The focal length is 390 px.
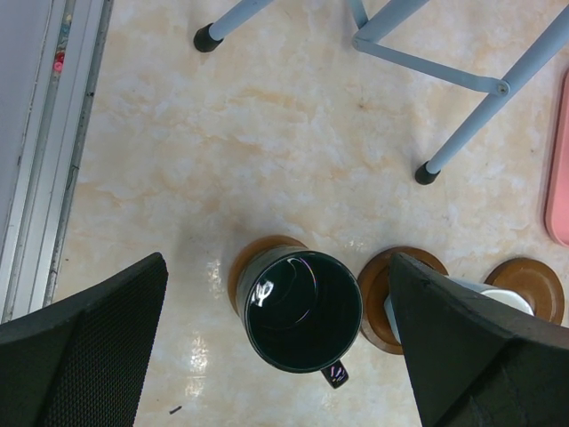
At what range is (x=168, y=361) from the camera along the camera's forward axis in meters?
0.341

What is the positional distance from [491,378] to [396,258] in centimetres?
6.6

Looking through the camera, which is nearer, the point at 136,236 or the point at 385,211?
the point at 136,236

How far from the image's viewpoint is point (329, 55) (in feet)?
1.218

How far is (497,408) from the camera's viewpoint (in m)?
0.077

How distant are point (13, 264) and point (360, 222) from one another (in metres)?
0.314

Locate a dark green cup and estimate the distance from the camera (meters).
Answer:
(303, 309), 0.358 meters

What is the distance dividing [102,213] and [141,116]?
90 mm

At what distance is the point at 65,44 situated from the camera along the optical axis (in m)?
0.319

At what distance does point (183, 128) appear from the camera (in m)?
0.338

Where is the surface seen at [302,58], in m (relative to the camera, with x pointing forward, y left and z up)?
(0.364, -0.017, 0.147)

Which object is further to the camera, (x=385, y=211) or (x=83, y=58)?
(x=385, y=211)

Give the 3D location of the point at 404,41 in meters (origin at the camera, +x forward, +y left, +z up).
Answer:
(0.392, -0.122, 0.175)

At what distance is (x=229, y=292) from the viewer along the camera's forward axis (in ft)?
1.153

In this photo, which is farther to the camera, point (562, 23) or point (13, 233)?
point (13, 233)

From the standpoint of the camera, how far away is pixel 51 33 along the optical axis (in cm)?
31.9

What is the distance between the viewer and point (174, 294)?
13.41 inches

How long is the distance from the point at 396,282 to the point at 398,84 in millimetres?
306
